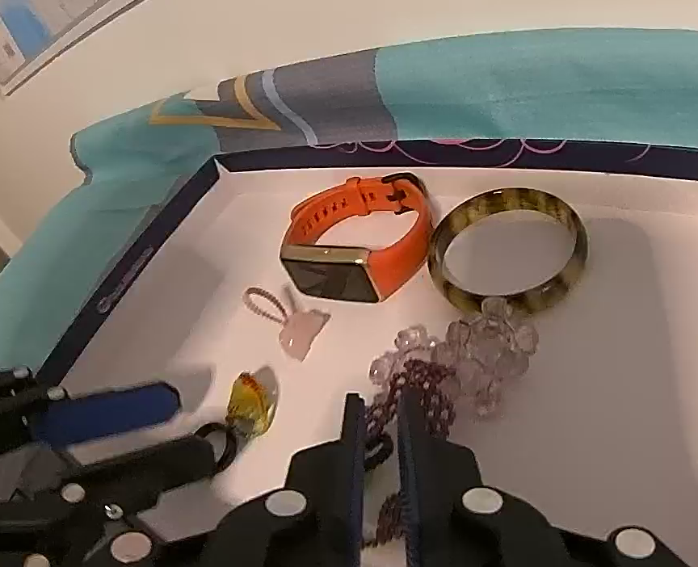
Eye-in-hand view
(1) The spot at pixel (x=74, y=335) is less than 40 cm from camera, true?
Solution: Yes
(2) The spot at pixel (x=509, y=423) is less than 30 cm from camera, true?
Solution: Yes
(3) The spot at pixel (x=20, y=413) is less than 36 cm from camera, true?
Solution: Yes
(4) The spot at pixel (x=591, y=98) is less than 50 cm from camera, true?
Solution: Yes
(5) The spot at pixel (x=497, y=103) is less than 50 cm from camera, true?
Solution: Yes
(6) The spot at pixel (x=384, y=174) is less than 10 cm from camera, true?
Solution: No
